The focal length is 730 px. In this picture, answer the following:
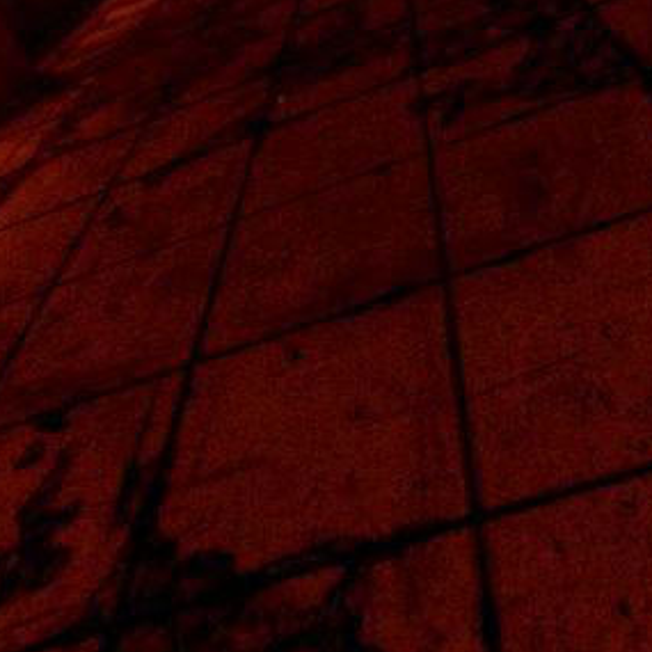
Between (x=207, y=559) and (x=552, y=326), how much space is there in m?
0.65

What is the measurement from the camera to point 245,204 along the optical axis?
6.79 ft

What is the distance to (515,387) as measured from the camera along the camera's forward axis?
1.13 m

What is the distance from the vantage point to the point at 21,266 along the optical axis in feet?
7.94

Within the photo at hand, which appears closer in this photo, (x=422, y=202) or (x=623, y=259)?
(x=623, y=259)

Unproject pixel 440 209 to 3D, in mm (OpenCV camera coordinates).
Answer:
(263, -264, 1613)

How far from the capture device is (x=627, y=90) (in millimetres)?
1633

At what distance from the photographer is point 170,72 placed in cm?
351

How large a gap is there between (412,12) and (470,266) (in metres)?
1.73

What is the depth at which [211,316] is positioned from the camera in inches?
67.1

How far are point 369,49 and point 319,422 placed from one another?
179cm

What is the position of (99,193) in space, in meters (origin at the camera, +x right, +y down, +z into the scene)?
(-0.73, -0.46, 2.64)

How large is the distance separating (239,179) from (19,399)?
84cm

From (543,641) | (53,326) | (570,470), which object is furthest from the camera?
(53,326)

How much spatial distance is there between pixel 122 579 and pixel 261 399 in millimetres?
363

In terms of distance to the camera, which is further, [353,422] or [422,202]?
[422,202]

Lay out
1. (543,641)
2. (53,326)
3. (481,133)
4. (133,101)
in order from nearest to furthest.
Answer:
1. (543,641)
2. (481,133)
3. (53,326)
4. (133,101)

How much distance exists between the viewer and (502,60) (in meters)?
2.07

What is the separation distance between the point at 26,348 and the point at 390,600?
1.33 meters

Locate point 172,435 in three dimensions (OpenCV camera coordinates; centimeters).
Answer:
(-27, 20, 144)

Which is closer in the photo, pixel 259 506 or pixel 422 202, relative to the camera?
pixel 259 506

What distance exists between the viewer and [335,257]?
166 centimetres

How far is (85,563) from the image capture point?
1.30 metres
